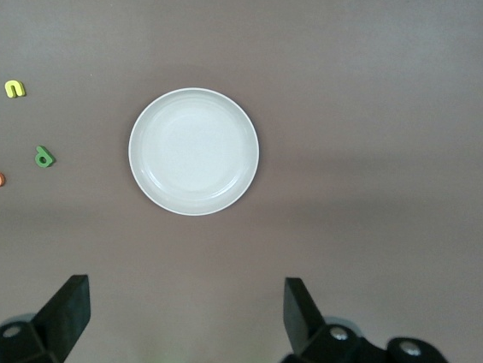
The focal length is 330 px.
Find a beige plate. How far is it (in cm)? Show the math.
Pixel: (194, 151)
Endpoints: (128, 151), (259, 151)
Size in the image = 259 - 128 = 131 px
Actual size ≈ 19.9 cm
Distance = focal length * actual size / size in the image = 330 * 19.9 / 131 = 50.1 cm
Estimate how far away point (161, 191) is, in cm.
53.3
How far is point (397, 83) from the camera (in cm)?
50.5
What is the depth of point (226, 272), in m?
0.579
